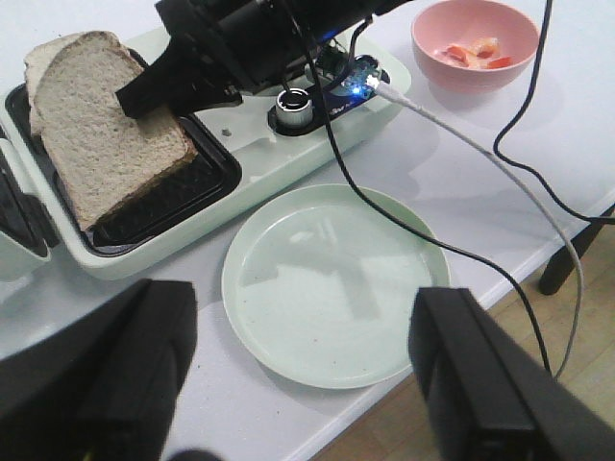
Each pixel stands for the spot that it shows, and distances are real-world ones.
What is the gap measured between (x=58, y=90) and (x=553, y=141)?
0.47 m

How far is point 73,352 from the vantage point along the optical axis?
0.250 feet

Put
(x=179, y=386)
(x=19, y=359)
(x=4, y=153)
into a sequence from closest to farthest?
(x=19, y=359), (x=179, y=386), (x=4, y=153)

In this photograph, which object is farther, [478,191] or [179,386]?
[478,191]

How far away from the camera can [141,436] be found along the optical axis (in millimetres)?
74

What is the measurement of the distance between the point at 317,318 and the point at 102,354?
1.004 feet

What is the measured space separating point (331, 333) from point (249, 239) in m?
0.11

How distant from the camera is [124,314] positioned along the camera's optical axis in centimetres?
9.2

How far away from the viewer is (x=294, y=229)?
1.406 feet

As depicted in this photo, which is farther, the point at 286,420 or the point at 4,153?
the point at 4,153

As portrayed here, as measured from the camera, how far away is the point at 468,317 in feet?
0.31

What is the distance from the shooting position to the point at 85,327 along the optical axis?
0.275ft

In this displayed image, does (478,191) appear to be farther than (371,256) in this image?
Yes

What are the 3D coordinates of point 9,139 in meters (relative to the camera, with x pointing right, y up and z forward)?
(-0.273, 0.064, 0.434)

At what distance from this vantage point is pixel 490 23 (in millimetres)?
550

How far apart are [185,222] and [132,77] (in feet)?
0.39

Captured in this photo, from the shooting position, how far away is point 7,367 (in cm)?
7.2

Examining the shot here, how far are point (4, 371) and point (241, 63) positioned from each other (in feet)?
0.90

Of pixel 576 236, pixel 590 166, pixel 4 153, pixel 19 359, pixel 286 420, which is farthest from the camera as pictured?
pixel 590 166

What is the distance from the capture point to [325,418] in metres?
0.34

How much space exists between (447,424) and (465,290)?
0.100ft

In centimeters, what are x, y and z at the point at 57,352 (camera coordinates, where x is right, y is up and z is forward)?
(-4.0, -2.3, 7.6)

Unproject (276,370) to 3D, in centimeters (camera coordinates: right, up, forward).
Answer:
(-2.3, -11.7, 34.3)
